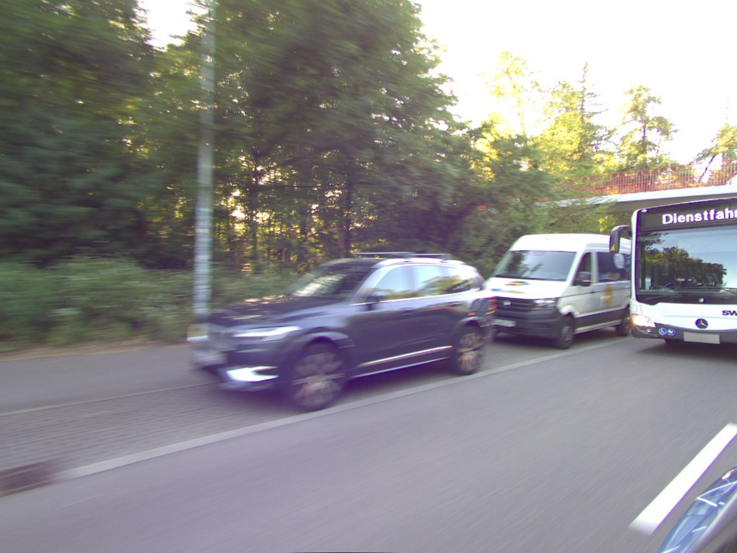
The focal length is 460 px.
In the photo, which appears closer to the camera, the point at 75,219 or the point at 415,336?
the point at 415,336

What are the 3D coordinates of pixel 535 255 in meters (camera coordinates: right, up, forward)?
(4.26, 0.52, 11.96)

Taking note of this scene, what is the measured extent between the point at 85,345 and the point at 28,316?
0.95m

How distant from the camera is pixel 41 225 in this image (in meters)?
8.11

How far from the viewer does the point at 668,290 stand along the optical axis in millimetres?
9421

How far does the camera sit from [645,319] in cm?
984

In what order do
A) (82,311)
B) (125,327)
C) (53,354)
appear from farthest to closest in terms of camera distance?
(125,327)
(82,311)
(53,354)

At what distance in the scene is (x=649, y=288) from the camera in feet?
31.8

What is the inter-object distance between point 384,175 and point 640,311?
19.8 feet

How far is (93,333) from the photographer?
7.78m

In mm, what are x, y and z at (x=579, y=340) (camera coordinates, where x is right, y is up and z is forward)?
(4907, -1436, 10965)

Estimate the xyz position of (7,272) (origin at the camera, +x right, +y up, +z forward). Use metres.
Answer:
(-5.88, 0.06, 7.13)

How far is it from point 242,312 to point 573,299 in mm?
7612

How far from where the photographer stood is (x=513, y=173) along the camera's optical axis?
42.8 ft

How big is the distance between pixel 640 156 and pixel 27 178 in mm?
50152

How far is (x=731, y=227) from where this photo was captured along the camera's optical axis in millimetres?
8821

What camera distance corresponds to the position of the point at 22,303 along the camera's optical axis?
6752 mm

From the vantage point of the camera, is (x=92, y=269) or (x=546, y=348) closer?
(x=92, y=269)

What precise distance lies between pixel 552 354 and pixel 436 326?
11.9 ft

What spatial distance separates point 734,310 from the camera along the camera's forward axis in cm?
861

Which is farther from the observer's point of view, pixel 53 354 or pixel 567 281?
pixel 567 281

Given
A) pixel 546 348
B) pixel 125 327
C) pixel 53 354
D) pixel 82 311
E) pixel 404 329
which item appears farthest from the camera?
pixel 546 348

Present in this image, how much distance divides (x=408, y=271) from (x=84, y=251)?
695 centimetres
